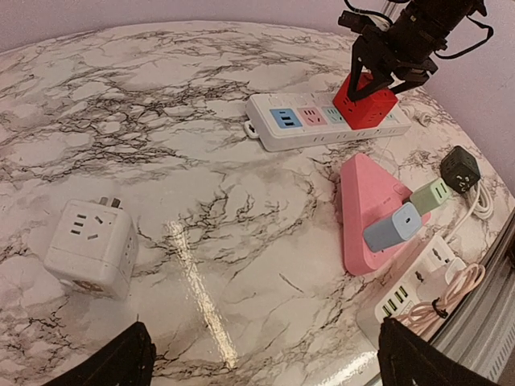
To bring the pink triangular socket block seen at 372,193 toward the white plug seen at 92,252, should the gripper drag it rightward in the image?
no
If a portrait-mode effect kept the foreground crisp and blurred the background, which of the white plug seen at 92,252 or the pink triangular socket block seen at 372,193 would end up sharper?
the white plug
From the camera's view, which of the two is not the rightmost: the pink triangular socket block seen at 372,193 or the white plug seen at 92,252?
the white plug
Starting at the camera, which would the arm touch after the longer straight move, the white plug seen at 92,252 or the pink triangular socket block seen at 372,193?
the pink triangular socket block
